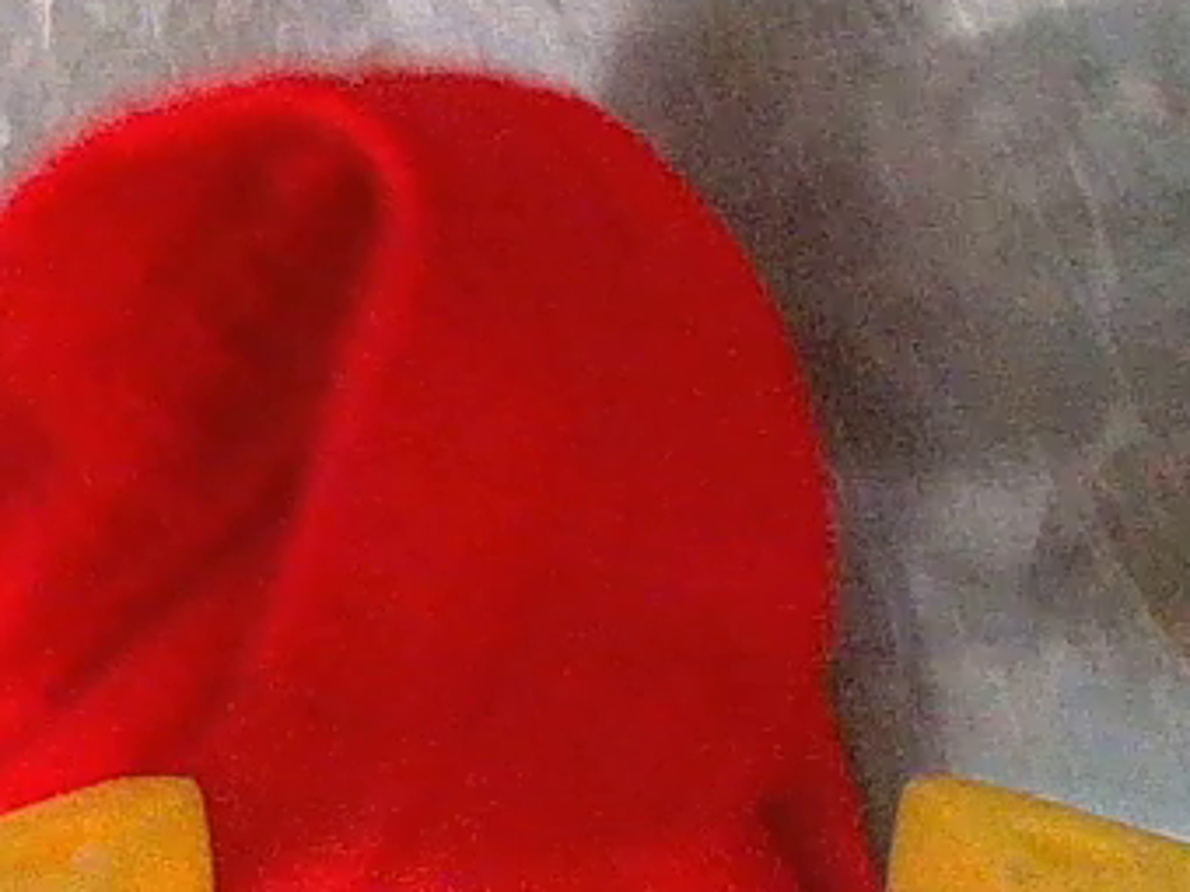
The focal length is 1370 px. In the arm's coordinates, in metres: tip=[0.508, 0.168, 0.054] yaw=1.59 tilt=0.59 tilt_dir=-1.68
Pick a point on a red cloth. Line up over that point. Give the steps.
Red cloth: pixel (208, 425)
Where the gripper would land: (655, 728)
Offset right in the image: about -0.046 m
Offset up in the image: about 0.014 m
Image right, in the arm's axes = (cos(yaw), sin(yaw)) = (cos(1.59), sin(1.59)) = (-0.019, 1.000)
Image up, in the arm's axes = (-sin(yaw), cos(yaw)) = (-1.000, -0.019)
Move = offset right * image right + offset up * image up = -0.046 * (-0.019, 1.000) + 0.014 * (-1.000, -0.019) = (-0.013, -0.046) m
Goal = tip + move = (0.508, 0.168) + (-0.013, -0.046) = (0.495, 0.122) m
Distance to move = sqrt((-0.013)^2 + (-0.046)^2) = 0.048 m
Lined up already (within 0.02 m)? 0.048 >= 0.02, so no
